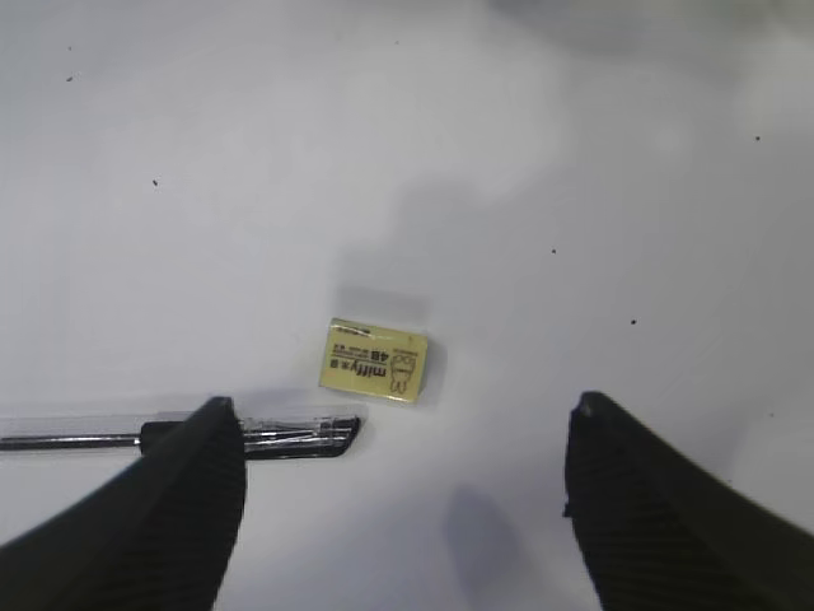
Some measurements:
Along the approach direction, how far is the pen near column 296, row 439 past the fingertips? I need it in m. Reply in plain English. Moving straight along its axis, the tool tip reaches the level of the pen near column 296, row 439 after 0.063 m.
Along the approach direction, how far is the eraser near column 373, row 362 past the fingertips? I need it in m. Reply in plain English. Moving straight along its axis, the tool tip reaches the level of the eraser near column 373, row 362 after 0.071 m.
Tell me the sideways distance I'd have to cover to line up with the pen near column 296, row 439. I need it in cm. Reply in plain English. I need to move sideways to line up with the pen near column 296, row 439, and the move is 3.3 cm to the left.
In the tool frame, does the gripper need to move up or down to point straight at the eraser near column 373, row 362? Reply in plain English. To aim directly at the eraser near column 373, row 362, the end effector must shift, in its own frame, down.
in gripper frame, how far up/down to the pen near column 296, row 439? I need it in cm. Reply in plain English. The up/down move of the end effector in its own frame that lines it up with the pen near column 296, row 439 is 5.6 cm down.
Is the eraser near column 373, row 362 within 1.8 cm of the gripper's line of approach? no
